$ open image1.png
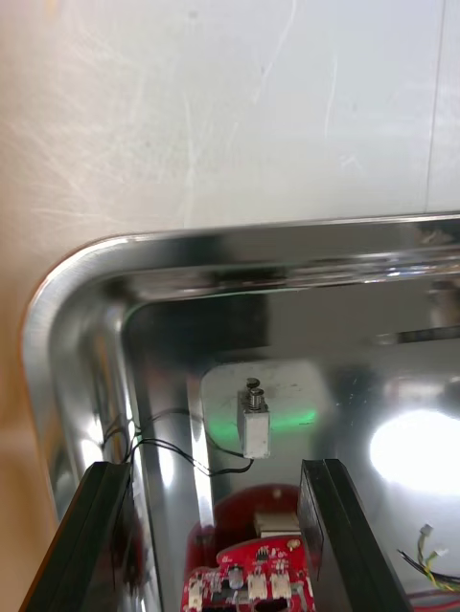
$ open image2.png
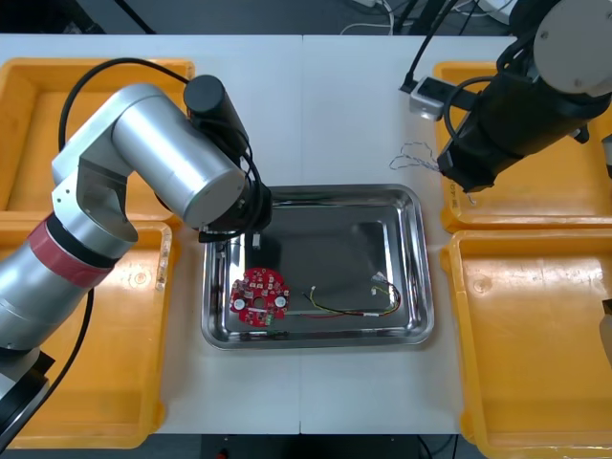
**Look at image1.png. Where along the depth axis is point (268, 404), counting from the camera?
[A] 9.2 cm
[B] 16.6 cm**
[B]

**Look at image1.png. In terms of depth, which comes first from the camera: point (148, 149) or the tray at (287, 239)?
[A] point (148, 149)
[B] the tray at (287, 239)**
[B]

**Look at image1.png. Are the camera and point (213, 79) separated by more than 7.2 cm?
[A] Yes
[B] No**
[A]

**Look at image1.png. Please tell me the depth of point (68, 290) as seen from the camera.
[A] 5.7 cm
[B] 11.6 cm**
[B]

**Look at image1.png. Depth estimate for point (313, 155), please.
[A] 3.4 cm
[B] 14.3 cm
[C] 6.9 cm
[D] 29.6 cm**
[B]

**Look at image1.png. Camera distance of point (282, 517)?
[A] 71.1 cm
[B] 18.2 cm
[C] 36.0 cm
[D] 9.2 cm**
[B]

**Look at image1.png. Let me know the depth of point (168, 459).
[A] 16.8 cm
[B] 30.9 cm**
[A]

